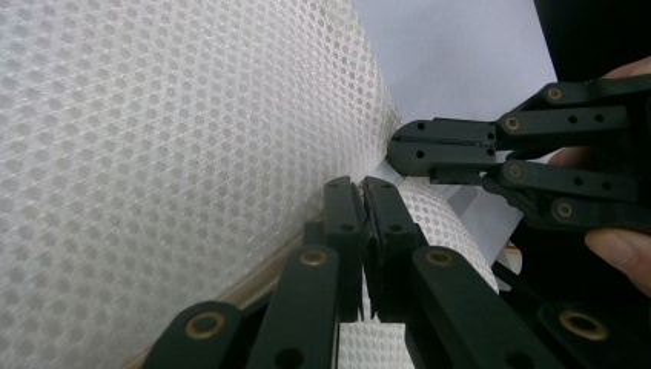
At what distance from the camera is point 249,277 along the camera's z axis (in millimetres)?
94

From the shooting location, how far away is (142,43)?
9.9cm

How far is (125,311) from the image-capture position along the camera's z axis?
0.090 metres

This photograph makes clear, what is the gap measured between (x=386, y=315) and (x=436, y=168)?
0.073 metres

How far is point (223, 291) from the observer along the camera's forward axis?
0.090m

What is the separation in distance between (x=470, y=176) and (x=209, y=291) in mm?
107

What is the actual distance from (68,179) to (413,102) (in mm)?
153

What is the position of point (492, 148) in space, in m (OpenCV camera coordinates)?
(0.066, -0.014, 0.131)

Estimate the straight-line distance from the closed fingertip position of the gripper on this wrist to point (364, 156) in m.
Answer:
0.029

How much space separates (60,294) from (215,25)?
91 mm

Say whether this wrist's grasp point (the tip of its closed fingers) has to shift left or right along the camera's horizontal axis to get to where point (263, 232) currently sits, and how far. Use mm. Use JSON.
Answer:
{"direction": "left", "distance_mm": 30}

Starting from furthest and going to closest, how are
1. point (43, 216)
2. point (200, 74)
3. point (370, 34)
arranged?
point (370, 34) → point (200, 74) → point (43, 216)

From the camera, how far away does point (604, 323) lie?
0.054 meters

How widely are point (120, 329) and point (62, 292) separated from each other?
0.69 inches

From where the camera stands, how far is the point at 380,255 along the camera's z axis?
77 mm

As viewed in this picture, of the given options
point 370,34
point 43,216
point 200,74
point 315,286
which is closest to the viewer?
point 315,286

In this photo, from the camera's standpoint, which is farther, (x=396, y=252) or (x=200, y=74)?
(x=200, y=74)

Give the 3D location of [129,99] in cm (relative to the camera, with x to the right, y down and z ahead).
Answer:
(-5.7, -2.5, 9.6)

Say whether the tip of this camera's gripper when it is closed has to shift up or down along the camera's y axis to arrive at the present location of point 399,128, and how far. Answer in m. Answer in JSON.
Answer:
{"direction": "up", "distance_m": 0.032}

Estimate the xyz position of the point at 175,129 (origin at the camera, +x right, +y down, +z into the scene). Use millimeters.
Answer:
(-46, -17, 102)

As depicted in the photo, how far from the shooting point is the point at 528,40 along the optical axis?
0.853 feet

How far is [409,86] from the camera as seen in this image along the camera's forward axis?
0.178 meters

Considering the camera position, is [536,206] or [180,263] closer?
[180,263]

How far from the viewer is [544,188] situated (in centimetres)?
12.7

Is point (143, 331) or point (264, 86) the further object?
point (264, 86)

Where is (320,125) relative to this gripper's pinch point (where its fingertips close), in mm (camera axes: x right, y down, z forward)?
(-12, -29, 10)

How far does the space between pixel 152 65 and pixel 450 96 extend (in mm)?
160
